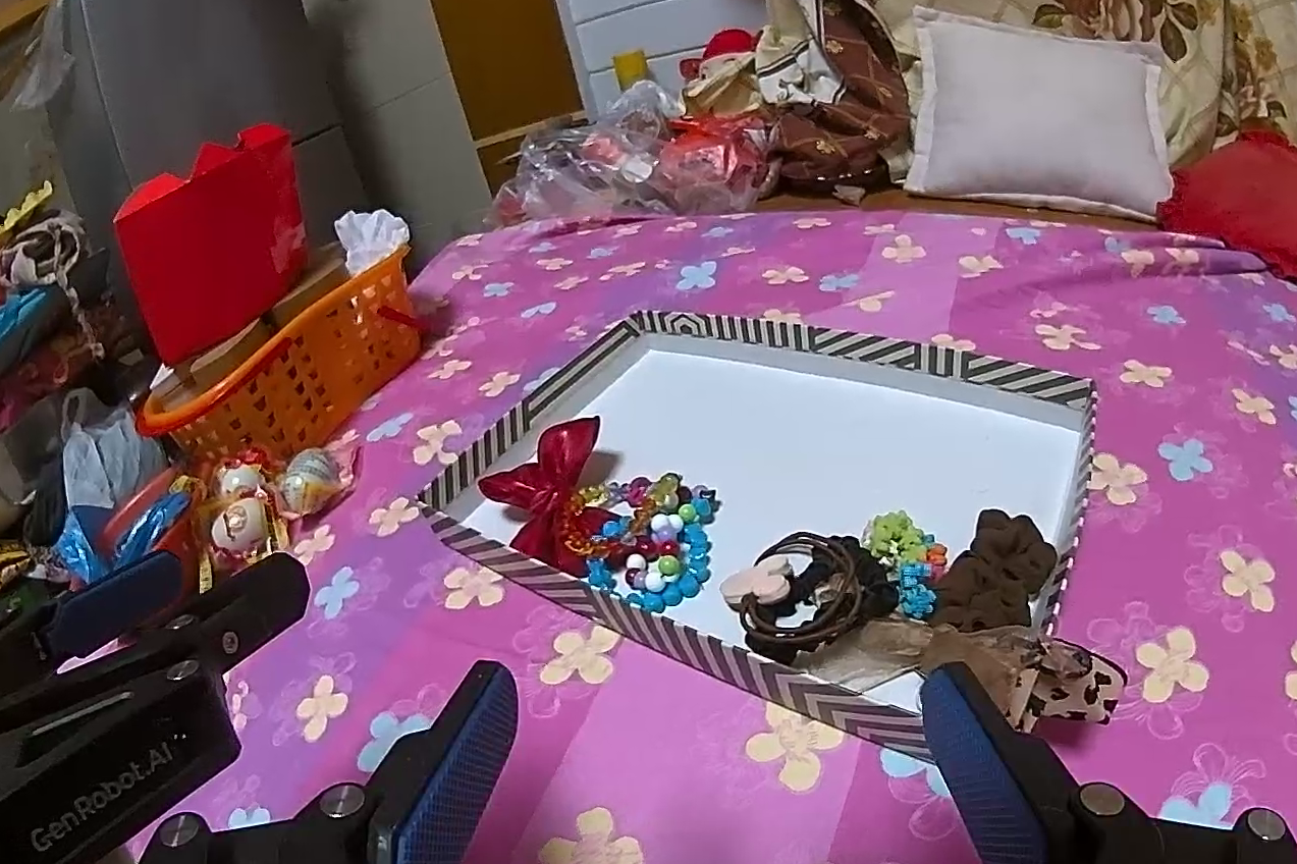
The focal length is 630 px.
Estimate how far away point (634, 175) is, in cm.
89.1
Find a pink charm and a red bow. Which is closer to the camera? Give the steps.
Pink charm: at (764, 585), depth ≈ 26.7 cm
Red bow: at (543, 484), depth ≈ 34.6 cm
Depths: 26.7 < 34.6
Closer to the camera: pink charm
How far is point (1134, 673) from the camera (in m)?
0.213
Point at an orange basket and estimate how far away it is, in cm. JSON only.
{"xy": [357, 336], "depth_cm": 52.2}
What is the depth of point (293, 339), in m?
0.457
